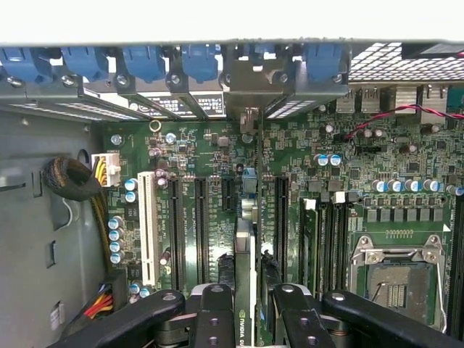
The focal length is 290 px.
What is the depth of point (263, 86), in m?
0.109
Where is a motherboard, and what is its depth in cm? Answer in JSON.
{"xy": [351, 213], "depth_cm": 22.4}
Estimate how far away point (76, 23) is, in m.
0.067
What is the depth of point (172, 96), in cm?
11.9
